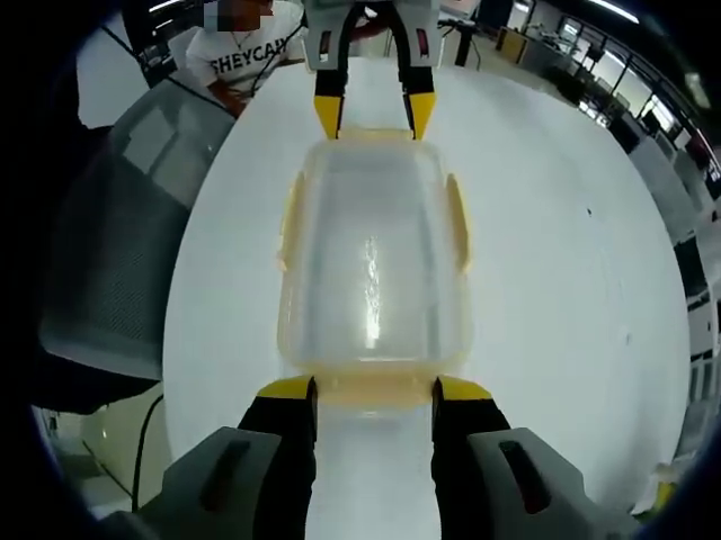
In this picture, how far from the camera is the spot at (x=227, y=225)?
A) 7.0 centimetres
B) 23.8 centimetres
C) 12.9 centimetres
D) 3.8 centimetres
B
Between the spot at (x=479, y=189) and the spot at (x=504, y=321), how far is it?
A) 23.0 centimetres
B) 15.7 centimetres
B
Pick the nearer of the spot at (x=472, y=378) and the spot at (x=479, y=290).
A) the spot at (x=472, y=378)
B) the spot at (x=479, y=290)
A
How far off is the spot at (x=309, y=268) from whoever took this picture?
A) 19.0 centimetres
B) 31.1 centimetres
A
How far back from the lens is the spot at (x=479, y=189)?
A) 183.6 centimetres
B) 49.1 centimetres
C) 95.0 centimetres
D) 25.4 centimetres
D
Does the spot at (x=371, y=124) fall at a range of less than 70 centimetres from the camera?
A) No
B) Yes
B
